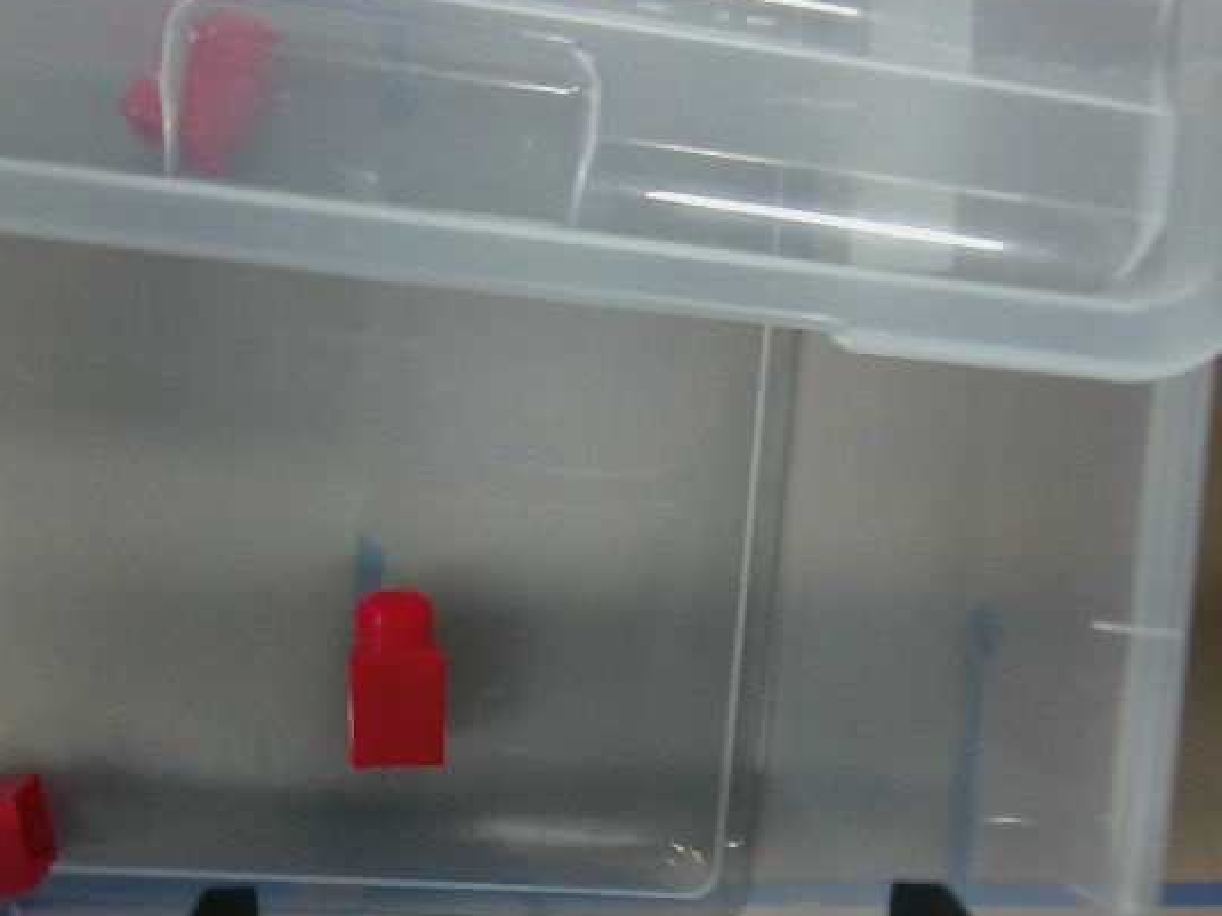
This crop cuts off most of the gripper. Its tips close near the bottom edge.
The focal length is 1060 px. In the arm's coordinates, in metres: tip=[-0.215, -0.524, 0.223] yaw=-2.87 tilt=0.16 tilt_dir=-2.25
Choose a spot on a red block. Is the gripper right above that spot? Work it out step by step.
Red block: pixel (398, 679)
Where the gripper would land: (453, 674)
Gap right in the picture ≈ -0.020 m
Gap up in the picture ≈ 0.005 m
Picture right, in the arm's axes = (cos(yaw), sin(yaw)) = (cos(-2.87), sin(-2.87)) = (-0.963, -0.268)
Picture up, in the arm's axes = (-sin(yaw), cos(yaw)) = (0.268, -0.963)
Move = gap right · picture right + gap up · picture up = -0.020 · (-0.963, -0.268) + 0.005 · (0.268, -0.963) = (0.021, 0.001) m
Goal = tip + move = (-0.215, -0.524) + (0.021, 0.001) = (-0.194, -0.523) m
Distance to move = √(0.021² + 0.001²) = 0.021 m
Lined up (within 0.02 m)? 0.021 ≥ 0.02, so no
